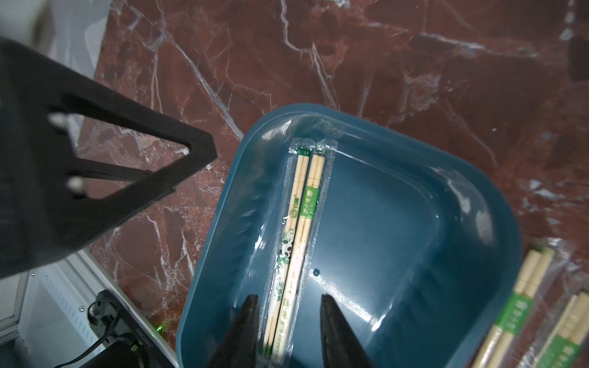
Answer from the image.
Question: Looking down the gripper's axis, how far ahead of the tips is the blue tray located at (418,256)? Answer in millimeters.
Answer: 61 millimeters ahead.

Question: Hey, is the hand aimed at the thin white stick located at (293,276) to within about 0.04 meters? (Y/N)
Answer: N

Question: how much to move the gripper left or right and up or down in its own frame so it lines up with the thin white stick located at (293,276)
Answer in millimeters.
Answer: The gripper should go 3 millimeters to the right and 76 millimeters down.

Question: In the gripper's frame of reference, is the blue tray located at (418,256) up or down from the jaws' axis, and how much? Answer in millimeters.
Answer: The TCP, moving up or down in the tool frame to center on the blue tray located at (418,256), needs to go 32 millimeters down.

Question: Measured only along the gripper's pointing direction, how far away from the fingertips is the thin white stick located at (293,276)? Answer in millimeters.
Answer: About 79 millimeters, forward only.

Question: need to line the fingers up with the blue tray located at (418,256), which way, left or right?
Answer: Should be right.

